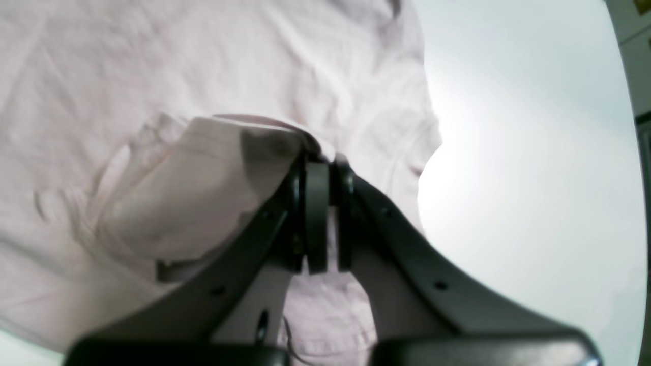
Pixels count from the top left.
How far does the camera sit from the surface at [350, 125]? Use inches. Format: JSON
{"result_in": 10.6}
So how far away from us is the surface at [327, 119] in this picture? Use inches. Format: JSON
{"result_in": 10.3}
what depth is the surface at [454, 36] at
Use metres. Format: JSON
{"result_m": 0.367}
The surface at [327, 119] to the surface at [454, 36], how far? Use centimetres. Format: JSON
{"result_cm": 24.0}
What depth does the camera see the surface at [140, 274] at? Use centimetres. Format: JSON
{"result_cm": 17.7}
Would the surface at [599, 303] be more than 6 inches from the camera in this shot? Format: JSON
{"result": true}
